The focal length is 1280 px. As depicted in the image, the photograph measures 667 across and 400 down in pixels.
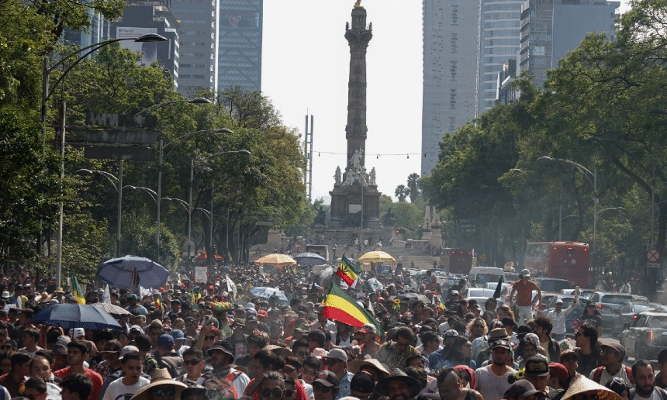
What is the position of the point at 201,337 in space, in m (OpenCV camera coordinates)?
(-1.51, 1.57, 14.62)

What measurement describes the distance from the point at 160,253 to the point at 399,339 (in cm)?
4346

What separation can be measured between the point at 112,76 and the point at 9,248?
27.8 metres

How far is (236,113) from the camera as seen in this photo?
7785 cm

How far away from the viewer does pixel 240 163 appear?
201ft

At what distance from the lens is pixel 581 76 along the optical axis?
164 feet

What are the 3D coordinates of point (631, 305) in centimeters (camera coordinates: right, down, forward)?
(794, 282, 3408)

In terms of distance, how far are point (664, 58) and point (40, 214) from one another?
27441 millimetres

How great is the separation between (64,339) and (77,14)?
9491mm

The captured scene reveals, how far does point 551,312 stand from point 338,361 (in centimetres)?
1356

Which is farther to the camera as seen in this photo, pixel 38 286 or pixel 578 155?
pixel 578 155

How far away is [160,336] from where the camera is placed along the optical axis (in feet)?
42.2

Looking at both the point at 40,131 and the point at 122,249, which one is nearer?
the point at 40,131

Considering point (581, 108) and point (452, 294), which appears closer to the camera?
point (452, 294)

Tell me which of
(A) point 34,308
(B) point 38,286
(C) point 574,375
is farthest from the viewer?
(B) point 38,286

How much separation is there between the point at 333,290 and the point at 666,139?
1206 inches

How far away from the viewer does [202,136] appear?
6001 centimetres

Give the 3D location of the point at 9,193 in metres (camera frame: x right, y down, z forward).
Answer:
(-6.16, -0.12, 24.43)

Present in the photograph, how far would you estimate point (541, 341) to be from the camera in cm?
1505

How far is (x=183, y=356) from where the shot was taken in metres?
10.8

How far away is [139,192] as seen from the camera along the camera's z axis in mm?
57221

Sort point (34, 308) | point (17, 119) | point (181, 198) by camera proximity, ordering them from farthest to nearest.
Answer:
point (181, 198)
point (17, 119)
point (34, 308)

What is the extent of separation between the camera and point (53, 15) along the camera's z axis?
79.4 feet
